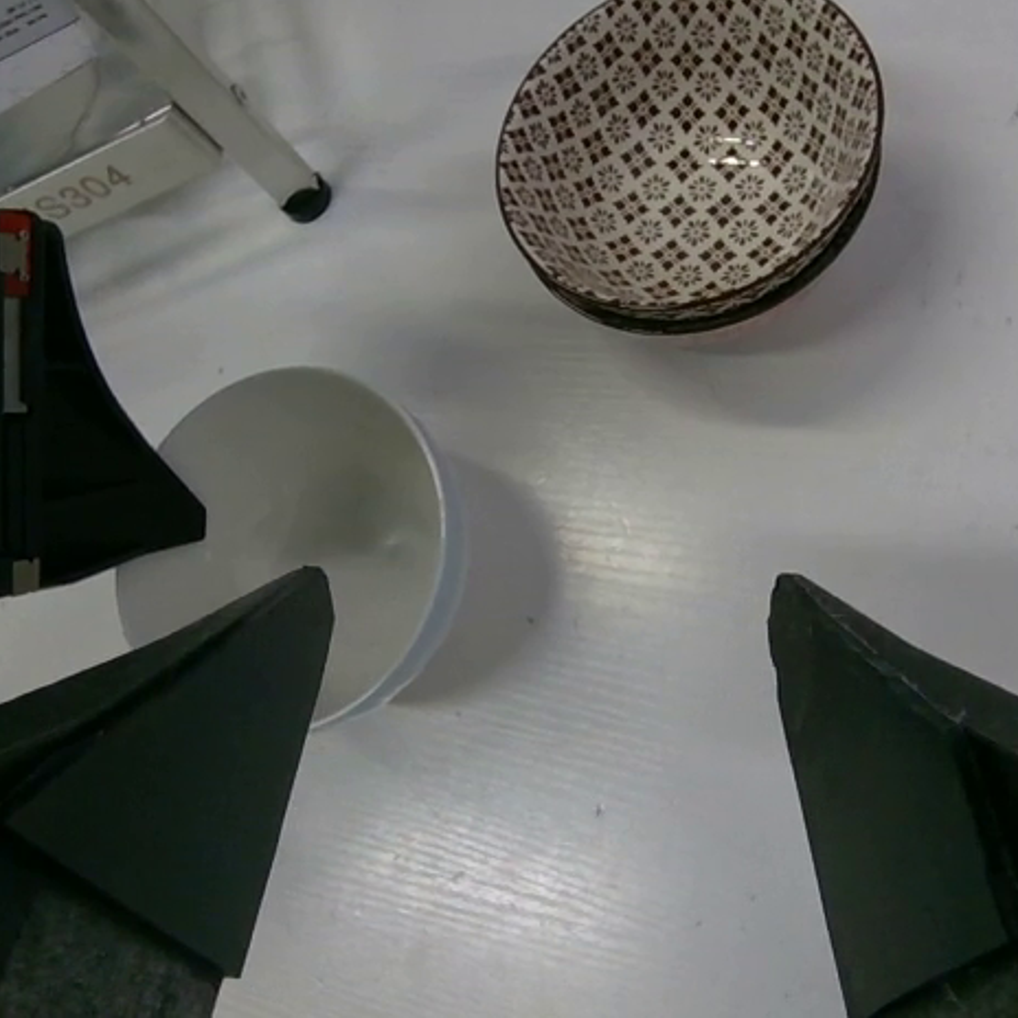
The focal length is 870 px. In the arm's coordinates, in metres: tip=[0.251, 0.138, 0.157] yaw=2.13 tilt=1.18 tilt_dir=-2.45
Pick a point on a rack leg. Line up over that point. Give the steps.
Rack leg: pixel (218, 119)
Spot straight below the gripper: (704, 666)
Error right in the picture ~ -0.167 m
Error up in the picture ~ 0.206 m
Picture right, in the arm's axes = (cos(yaw), sin(yaw)) = (cos(2.13), sin(2.13)) = (-0.531, 0.848)
Picture up, in the arm's axes = (-sin(yaw), cos(yaw)) = (-0.848, -0.531)
Move = error right * picture right + error up * picture up = -0.167 * (-0.531, 0.848) + 0.206 * (-0.848, -0.531) = (-0.086, -0.251) m
Goal = tip + move = (0.251, 0.138) + (-0.086, -0.251) = (0.165, -0.113) m
Length of the move = sqrt((-0.086)**2 + (-0.251)**2) = 0.265 m
Lined up to begin with (within 0.02 m)? 0.265 >= 0.02, so no
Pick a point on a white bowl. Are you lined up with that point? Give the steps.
White bowl: pixel (284, 525)
Spot straight below the gripper: (704, 666)
Error right in the picture ~ -0.159 m
Error up in the picture ~ 0.057 m
Picture right, in the arm's axes = (cos(yaw), sin(yaw)) = (cos(2.13), sin(2.13)) = (-0.531, 0.848)
Picture up, in the arm's axes = (-sin(yaw), cos(yaw)) = (-0.848, -0.531)
Move = error right * picture right + error up * picture up = -0.159 * (-0.531, 0.848) + 0.057 * (-0.848, -0.531) = (0.036, -0.165) m
Goal = tip + move = (0.251, 0.138) + (0.036, -0.165) = (0.287, -0.027) m
Length of the move = sqrt(0.036**2 + (-0.165)**2) = 0.169 m
Lined up (within 0.02 m)? 0.169 >= 0.02, so no
